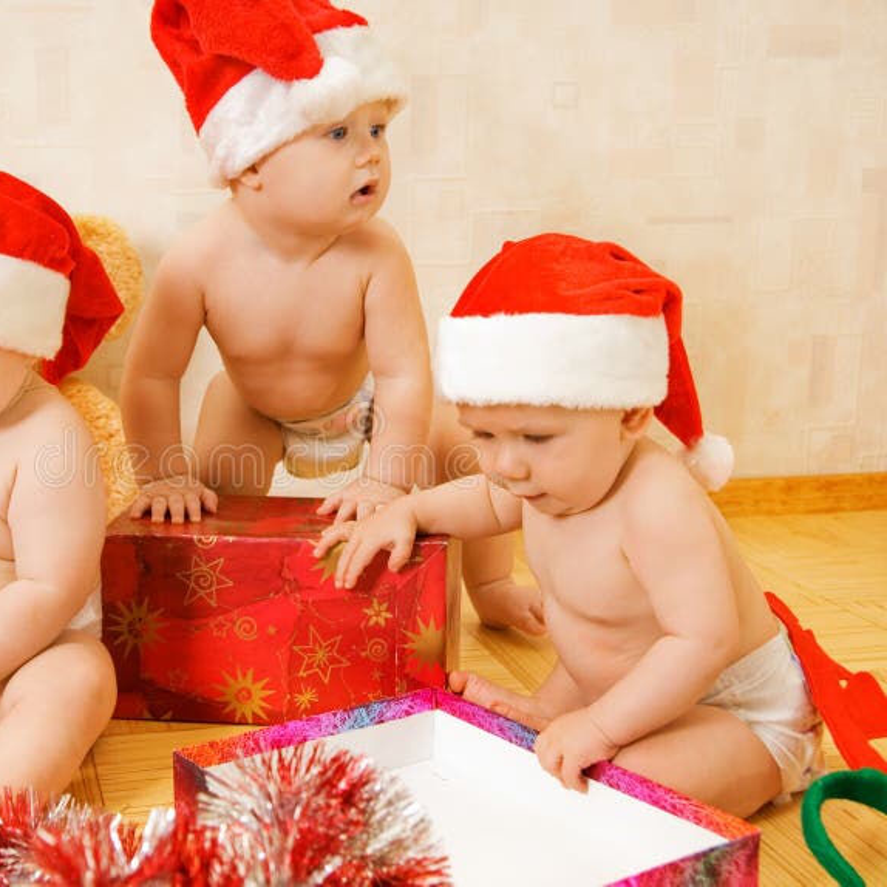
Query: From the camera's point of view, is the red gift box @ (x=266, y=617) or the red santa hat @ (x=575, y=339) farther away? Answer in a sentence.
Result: Out of the red santa hat @ (x=575, y=339) and the red gift box @ (x=266, y=617), the one further from the camera is the red gift box.
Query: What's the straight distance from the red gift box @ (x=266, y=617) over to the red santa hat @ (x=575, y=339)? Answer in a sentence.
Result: From the red gift box @ (x=266, y=617) to the red santa hat @ (x=575, y=339) it is 0.40 meters.
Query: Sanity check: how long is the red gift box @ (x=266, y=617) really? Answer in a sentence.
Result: The overall length of the red gift box @ (x=266, y=617) works out to 0.30 meters.
